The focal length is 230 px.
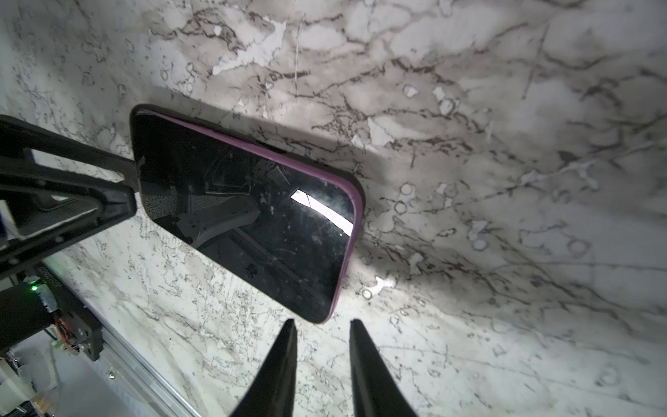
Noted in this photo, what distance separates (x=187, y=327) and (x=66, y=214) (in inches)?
5.14

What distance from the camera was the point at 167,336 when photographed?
220mm

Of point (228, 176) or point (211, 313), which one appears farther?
point (211, 313)

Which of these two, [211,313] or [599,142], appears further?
[211,313]

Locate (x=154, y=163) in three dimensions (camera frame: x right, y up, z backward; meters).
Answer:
(-0.103, 0.022, -0.142)

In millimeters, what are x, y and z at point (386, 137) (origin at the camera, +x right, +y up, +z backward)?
(26, 25, -97)

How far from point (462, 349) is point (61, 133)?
0.33 m

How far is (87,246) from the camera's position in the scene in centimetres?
24.3

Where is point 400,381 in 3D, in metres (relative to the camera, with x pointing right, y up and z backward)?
(0.041, -0.091, -0.125)

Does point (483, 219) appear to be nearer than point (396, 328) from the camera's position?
Yes

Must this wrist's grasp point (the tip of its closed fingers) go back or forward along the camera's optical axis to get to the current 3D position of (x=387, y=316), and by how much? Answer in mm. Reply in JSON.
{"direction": "forward", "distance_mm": 24}

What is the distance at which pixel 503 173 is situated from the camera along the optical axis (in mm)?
84

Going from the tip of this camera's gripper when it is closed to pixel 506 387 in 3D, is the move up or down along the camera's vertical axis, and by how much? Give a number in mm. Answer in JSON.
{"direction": "down", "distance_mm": 27}

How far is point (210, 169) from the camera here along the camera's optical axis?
0.410 ft

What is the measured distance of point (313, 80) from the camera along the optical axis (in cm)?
10.3

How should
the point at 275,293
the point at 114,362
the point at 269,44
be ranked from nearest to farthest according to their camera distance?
the point at 269,44 → the point at 275,293 → the point at 114,362

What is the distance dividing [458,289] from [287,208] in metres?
0.08

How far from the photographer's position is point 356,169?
0.10m

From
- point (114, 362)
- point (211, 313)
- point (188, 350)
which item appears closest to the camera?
point (211, 313)

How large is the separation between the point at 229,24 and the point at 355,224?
10.8cm

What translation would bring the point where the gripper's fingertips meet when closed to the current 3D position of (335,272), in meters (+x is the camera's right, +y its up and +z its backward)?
(0.007, 0.019, -0.016)

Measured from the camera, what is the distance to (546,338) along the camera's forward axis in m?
0.09

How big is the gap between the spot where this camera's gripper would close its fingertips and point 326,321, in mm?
32

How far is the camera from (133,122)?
0.14 meters

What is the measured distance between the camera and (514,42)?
7.4 cm

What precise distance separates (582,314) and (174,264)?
0.771 feet
